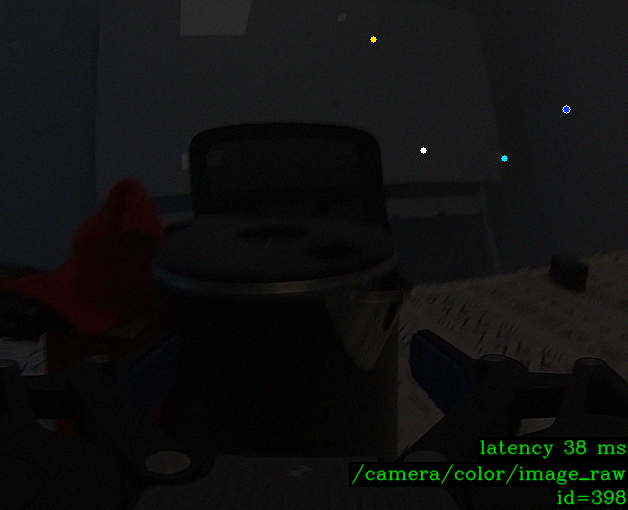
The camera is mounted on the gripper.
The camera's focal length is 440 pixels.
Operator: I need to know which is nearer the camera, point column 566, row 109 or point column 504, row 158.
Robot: Point column 566, row 109
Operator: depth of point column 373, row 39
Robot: Roughly 1.83 metres
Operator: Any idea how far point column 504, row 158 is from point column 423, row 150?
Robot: Roughly 0.55 metres
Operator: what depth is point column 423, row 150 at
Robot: Roughly 1.91 metres
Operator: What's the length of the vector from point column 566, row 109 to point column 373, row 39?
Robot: Roughly 0.96 metres
